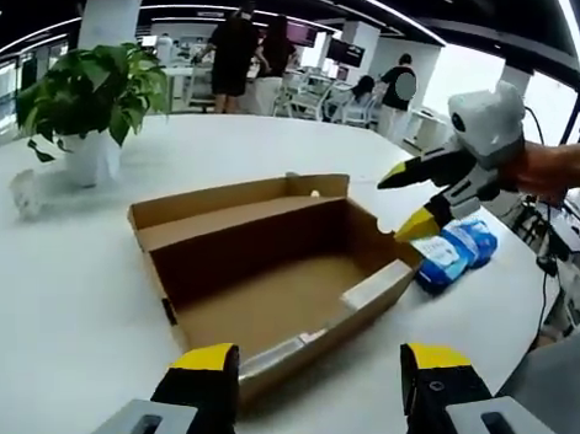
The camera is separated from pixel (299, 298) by 32.2 cm.
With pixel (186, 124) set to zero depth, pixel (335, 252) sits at -43.6 cm.
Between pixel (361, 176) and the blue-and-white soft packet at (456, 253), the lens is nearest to the blue-and-white soft packet at (456, 253).
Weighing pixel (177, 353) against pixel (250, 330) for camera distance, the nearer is pixel (177, 353).
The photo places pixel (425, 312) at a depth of 33.0 cm.
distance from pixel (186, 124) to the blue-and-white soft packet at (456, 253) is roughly 90.6 cm
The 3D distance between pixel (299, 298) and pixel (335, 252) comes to 11.7 cm.
